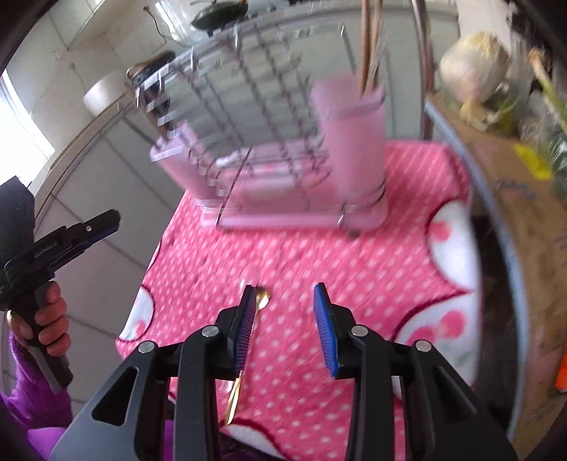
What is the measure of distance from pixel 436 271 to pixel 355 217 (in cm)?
11.2

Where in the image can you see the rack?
(247, 117)

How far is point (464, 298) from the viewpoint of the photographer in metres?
0.160

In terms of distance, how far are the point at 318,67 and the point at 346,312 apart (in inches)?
38.16

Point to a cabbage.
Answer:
[475,71]

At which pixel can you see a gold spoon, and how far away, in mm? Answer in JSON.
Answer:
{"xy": [262, 299], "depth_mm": 253}

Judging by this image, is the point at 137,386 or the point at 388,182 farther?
the point at 388,182

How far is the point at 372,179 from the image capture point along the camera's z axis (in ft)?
0.635

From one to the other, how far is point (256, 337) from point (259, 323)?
1.7 centimetres

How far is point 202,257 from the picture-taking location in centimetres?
32.5

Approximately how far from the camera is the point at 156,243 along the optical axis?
38.44 inches

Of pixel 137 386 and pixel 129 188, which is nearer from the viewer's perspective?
pixel 137 386

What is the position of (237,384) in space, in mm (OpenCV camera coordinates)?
(-53, 171, 201)

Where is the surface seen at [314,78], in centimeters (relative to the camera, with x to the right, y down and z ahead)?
(13.0, -67.2, 76.3)

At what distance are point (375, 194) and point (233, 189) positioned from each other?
205 mm

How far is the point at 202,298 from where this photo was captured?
0.284 metres

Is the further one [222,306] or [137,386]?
[222,306]

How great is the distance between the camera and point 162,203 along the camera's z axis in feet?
3.370

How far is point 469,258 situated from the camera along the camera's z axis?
0.578ft

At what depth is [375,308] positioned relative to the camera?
20.2 centimetres
